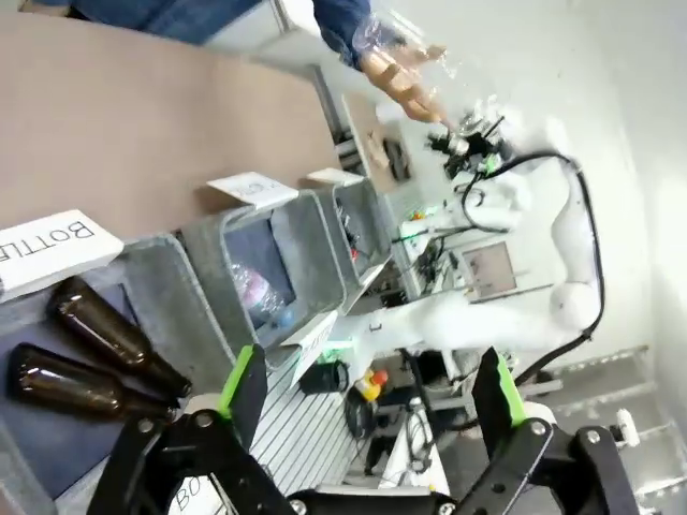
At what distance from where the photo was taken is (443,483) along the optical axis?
1.424m

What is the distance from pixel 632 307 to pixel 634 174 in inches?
50.96

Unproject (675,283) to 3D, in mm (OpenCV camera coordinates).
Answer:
(2593, 159, 2240)

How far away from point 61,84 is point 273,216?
0.437m

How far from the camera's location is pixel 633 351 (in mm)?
3133

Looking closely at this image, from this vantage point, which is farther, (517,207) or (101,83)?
(517,207)

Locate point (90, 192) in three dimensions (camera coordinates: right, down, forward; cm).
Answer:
(-30.2, -8.5, 39.3)

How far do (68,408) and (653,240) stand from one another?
3721mm

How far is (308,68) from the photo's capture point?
323.8 cm

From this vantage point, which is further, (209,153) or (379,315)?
(379,315)

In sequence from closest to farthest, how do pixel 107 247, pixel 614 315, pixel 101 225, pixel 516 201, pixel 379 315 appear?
pixel 107 247 < pixel 101 225 < pixel 379 315 < pixel 516 201 < pixel 614 315

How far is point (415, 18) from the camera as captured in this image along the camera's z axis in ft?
9.901

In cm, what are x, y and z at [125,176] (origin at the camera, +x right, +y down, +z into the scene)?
(-28.4, -11.3, 44.4)

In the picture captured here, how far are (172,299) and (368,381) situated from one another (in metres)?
0.789

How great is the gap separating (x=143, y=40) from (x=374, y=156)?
1.562 m

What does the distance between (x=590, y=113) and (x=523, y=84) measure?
0.658 m

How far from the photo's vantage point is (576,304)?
28.33 inches

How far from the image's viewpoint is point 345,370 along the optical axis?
0.957 metres

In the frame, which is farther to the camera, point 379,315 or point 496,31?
point 496,31

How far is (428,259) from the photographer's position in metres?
2.306

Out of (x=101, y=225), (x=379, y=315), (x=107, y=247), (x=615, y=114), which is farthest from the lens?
(x=615, y=114)

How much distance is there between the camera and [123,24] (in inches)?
19.68

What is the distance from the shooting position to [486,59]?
293.8 cm
